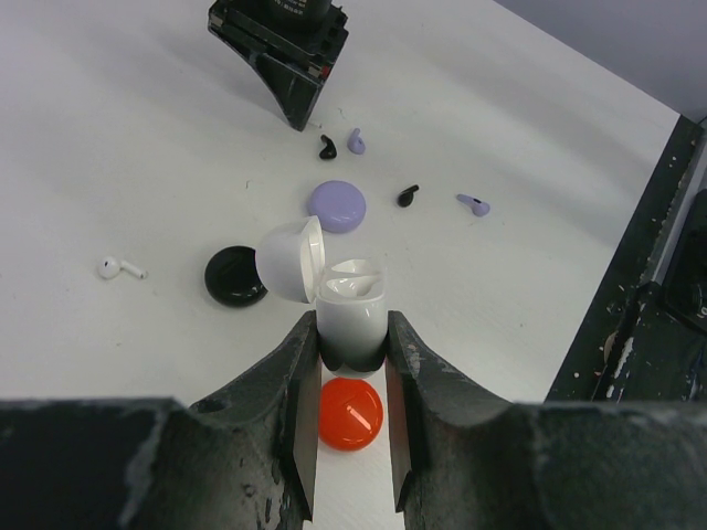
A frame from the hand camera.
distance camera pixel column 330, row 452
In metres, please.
0.287 m

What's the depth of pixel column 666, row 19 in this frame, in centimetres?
58.5 cm

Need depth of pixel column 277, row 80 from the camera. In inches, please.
14.9 in

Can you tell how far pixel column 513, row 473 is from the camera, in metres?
0.038 m

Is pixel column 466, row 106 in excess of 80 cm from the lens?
No

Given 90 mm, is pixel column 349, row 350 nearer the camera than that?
No

